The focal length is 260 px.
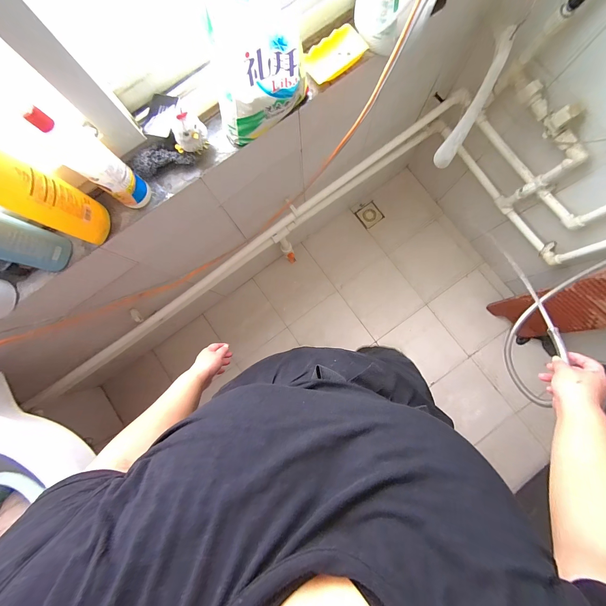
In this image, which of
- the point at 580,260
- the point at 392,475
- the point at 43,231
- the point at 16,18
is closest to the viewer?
the point at 392,475

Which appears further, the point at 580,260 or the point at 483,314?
the point at 483,314

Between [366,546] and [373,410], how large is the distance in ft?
0.29

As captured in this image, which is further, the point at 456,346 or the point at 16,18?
the point at 456,346

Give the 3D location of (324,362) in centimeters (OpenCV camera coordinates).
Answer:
(3.1, 8.5, 37.7)

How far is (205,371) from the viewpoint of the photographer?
1.715 feet

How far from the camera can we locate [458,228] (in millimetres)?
1260

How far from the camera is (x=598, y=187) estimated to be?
0.72 metres

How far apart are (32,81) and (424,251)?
55.28 inches

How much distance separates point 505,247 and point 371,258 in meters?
0.53

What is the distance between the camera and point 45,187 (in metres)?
0.41

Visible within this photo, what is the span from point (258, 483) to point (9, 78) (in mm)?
740

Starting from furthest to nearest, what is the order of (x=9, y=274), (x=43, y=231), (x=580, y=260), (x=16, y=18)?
(x=580, y=260), (x=9, y=274), (x=43, y=231), (x=16, y=18)

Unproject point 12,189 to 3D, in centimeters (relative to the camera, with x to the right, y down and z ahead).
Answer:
(-40.7, -15.9, 36.7)

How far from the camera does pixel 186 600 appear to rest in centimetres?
12.8

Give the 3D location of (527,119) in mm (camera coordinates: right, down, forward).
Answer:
(654, -534, 762)

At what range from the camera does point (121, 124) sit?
449mm

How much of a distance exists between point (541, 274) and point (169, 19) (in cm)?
133.6

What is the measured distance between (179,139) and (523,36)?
830mm

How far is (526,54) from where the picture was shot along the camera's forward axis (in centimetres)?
64.5

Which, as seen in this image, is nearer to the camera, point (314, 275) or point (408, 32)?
point (408, 32)

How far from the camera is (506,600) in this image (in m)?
0.13

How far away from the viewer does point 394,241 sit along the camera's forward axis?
4.431 ft
